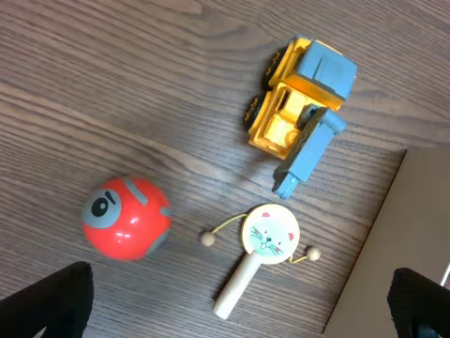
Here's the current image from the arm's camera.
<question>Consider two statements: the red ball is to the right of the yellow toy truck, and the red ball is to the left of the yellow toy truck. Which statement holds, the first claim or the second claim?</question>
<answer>the second claim</answer>
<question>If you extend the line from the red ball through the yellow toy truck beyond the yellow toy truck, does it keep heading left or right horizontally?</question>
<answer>right</answer>
